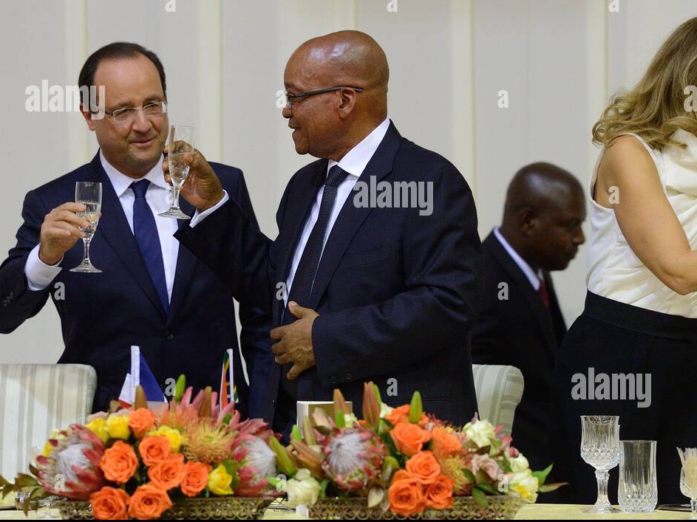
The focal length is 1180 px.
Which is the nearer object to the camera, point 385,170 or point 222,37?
point 385,170

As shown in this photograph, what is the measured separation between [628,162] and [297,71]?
0.84 m

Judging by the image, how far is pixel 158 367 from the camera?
332cm

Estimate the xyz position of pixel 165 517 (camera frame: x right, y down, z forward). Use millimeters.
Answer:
(-276, 386, 1804)

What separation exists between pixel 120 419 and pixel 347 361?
902mm

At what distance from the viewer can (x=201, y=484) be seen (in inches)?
70.3

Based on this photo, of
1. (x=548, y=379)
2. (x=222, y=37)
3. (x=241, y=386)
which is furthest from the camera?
(x=222, y=37)

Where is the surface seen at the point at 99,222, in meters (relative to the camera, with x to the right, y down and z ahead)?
(-0.72, -0.11, 3.44)

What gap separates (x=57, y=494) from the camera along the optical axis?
1850mm

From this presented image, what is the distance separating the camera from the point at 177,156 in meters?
2.88

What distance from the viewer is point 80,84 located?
3.56 m

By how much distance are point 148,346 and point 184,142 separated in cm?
71

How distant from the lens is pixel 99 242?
3.41 metres

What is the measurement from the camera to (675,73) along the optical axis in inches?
112

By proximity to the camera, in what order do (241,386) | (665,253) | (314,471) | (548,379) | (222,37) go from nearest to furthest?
1. (314,471)
2. (665,253)
3. (241,386)
4. (548,379)
5. (222,37)

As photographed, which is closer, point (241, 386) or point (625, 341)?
point (625, 341)

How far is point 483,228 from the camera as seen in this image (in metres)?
5.01

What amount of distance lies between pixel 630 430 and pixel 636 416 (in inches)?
1.6

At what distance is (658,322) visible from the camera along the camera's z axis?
2.78m

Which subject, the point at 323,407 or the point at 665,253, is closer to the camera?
the point at 323,407

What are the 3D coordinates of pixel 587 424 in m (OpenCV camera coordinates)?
(0.45, 0.31, 2.24)

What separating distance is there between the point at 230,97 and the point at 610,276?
2603mm

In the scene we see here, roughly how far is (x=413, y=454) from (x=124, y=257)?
179cm
